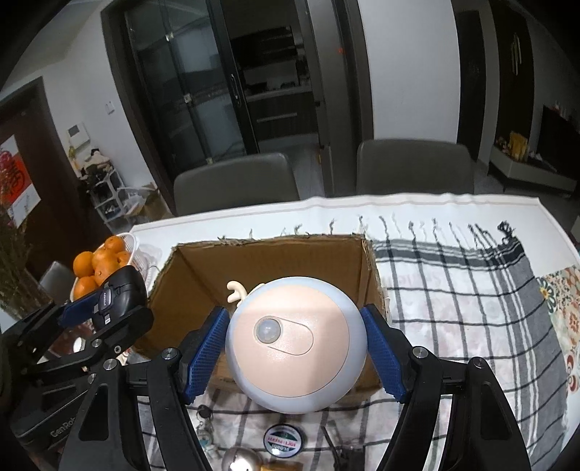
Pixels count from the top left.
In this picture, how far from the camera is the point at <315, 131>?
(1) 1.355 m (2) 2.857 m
2
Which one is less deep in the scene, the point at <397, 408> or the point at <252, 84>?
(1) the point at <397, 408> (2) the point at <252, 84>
1
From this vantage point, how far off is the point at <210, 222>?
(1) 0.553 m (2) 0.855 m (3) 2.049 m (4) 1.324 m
1
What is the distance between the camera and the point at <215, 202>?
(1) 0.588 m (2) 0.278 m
1
